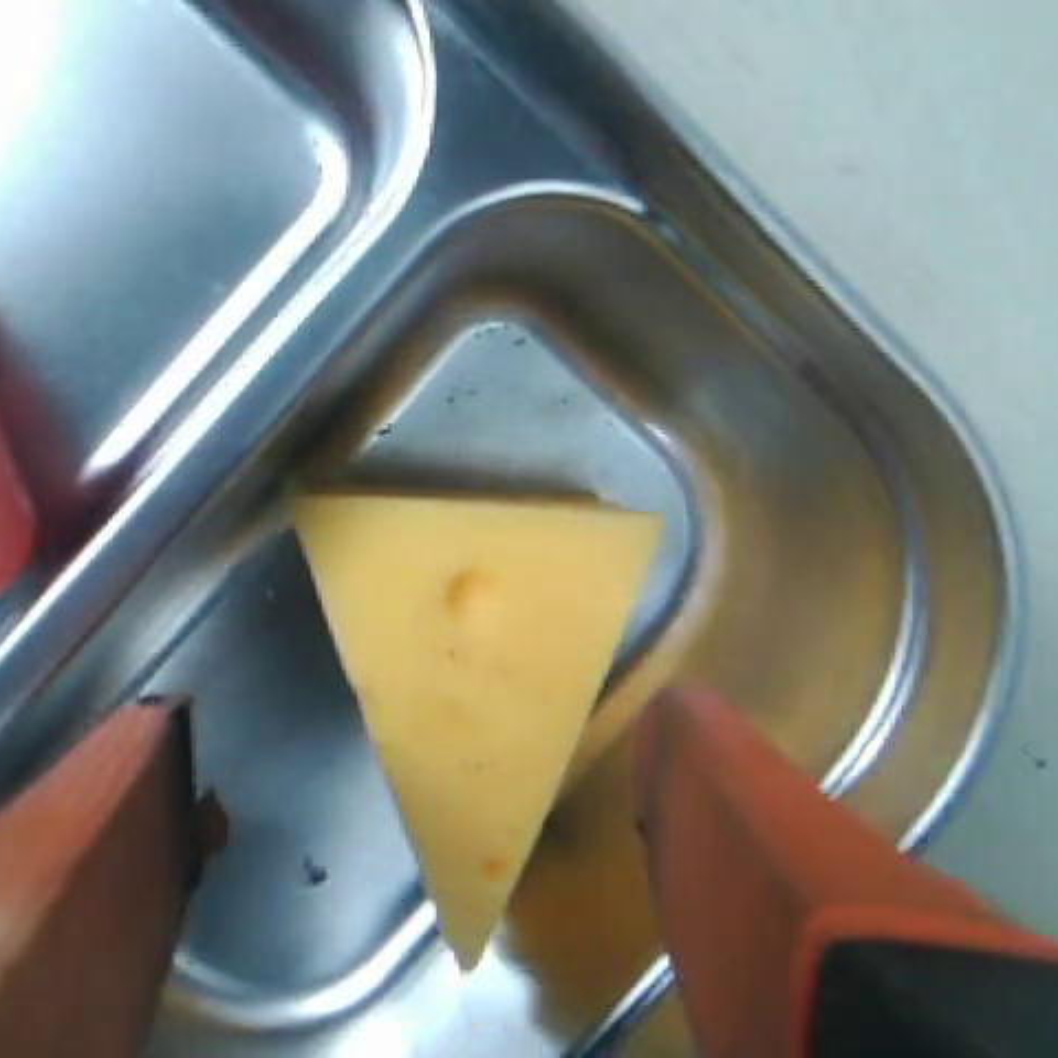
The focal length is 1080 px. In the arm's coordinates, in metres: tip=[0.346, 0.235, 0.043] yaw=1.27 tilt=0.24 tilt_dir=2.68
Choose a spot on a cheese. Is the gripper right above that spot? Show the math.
Cheese: pixel (479, 664)
Spot straight below the gripper: (416, 684)
Gap right in the image ~ 0.009 m
Gap up in the image ~ 0.003 m
Image right, in the arm's axes = (cos(yaw), sin(yaw)) = (cos(1.27), sin(1.27)) = (0.296, 0.955)
Image up, in the arm's axes = (-sin(yaw), cos(yaw)) = (-0.955, 0.296)
Move = gap right * image right + gap up * image up = 0.009 * (0.296, 0.955) + 0.003 * (-0.955, 0.296) = (0.000, 0.009) m
Goal = tip + move = (0.346, 0.235) + (0.000, 0.009) = (0.346, 0.244) m
Distance to move = sqrt(0.000**2 + 0.009**2) = 0.009 m
Lined up (within 0.02 m)? 0.009 < 0.02, so yes
